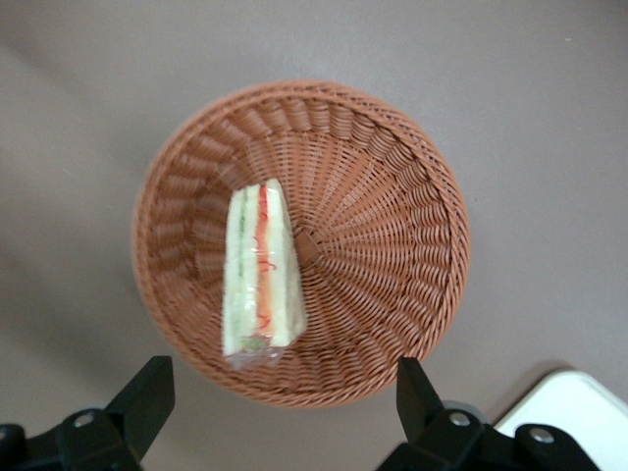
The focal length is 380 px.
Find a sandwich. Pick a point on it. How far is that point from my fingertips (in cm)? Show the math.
Where the fingertips would meet: pixel (288, 362), depth ≈ 16.3 cm
Sandwich: pixel (260, 270), depth ≈ 29.8 cm
Ahead = object depth - fingertip depth = 29.8 - 16.3 = 13.5 cm
Right of the fingertips ≈ -3.2 cm
Down from the fingertips ≈ -2.9 cm
Total distance = √(ahead² + right² + down²) = √(13.5² + (-3.2)² + (-2.9)²) = 14.2 cm
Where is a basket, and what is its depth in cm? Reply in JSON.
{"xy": [392, 246], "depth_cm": 37.1}
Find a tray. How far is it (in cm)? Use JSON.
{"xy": [579, 406], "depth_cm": 41.1}
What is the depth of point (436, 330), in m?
0.339
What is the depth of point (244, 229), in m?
0.317
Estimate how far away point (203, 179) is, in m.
0.356
